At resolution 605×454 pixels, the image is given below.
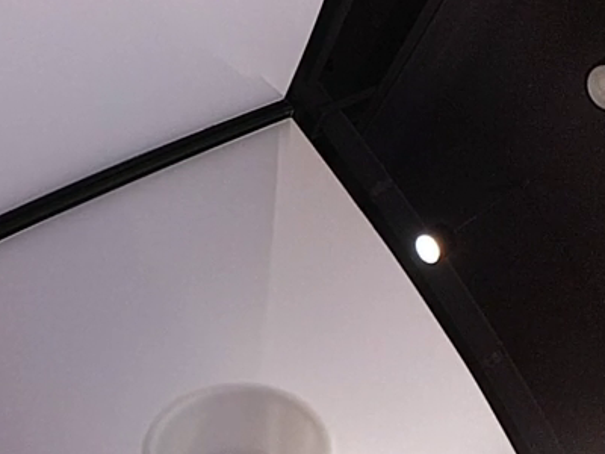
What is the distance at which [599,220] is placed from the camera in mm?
2339

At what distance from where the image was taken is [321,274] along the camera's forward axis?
2.938 feet

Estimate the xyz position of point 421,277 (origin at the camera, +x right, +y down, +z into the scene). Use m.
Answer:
(0.690, 0.291, 2.957)

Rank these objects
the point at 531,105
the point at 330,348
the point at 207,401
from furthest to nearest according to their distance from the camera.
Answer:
the point at 531,105 > the point at 330,348 > the point at 207,401

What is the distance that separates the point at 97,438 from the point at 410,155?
2807 millimetres

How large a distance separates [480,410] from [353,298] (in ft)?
1.014

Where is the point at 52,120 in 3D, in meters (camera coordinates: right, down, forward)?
(-0.351, -0.152, 0.663)

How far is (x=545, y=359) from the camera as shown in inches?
111.50

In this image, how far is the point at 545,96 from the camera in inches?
92.55

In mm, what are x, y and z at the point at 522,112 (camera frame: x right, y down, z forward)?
(1152, -575, 2497)

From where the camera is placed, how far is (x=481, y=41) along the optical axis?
251.0cm

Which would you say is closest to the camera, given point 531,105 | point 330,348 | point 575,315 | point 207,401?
point 207,401

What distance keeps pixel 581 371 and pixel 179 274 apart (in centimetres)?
268.6

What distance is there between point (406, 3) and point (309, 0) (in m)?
2.466

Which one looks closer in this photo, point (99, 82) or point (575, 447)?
point (99, 82)

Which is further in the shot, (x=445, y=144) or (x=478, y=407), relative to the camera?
(x=445, y=144)

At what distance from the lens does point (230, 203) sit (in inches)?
36.18

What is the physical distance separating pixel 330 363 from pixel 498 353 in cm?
218.8

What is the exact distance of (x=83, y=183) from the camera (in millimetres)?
843

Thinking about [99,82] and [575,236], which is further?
[575,236]

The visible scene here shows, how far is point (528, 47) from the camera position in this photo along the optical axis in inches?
91.03

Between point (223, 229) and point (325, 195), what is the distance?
0.206 m

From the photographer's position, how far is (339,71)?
3.329 m
